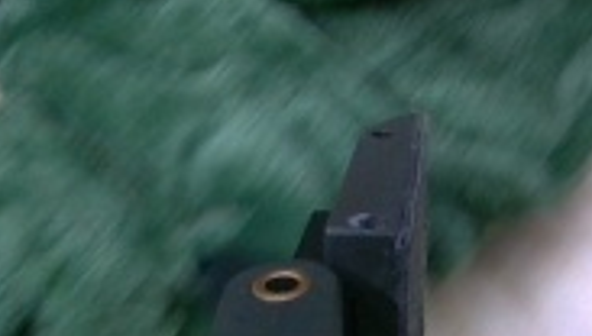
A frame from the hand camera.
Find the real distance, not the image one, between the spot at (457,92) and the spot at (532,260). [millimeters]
roughly 51 mm
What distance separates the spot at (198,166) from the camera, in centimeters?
roughly 17.0 cm
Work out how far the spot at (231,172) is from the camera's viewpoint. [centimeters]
roughly 16.6 cm
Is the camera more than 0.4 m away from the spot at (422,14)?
no
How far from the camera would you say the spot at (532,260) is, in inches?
roughly 7.2 in
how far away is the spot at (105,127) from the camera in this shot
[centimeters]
roughly 18.5 cm
